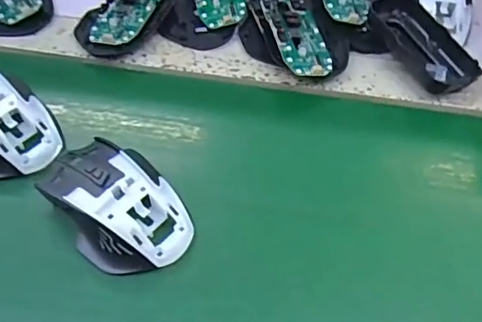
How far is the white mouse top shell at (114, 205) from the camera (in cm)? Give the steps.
Opposite edges: (78, 148), (159, 268)
Physical span ≈ 10.0 cm
Span in the image = √((159 - 78)² + (268 - 148)²) = 145 px
Focal length ≈ 510 px
Depth = focal length · physical span / span in the image = 510 · 10.0 / 145 = 35.2 cm
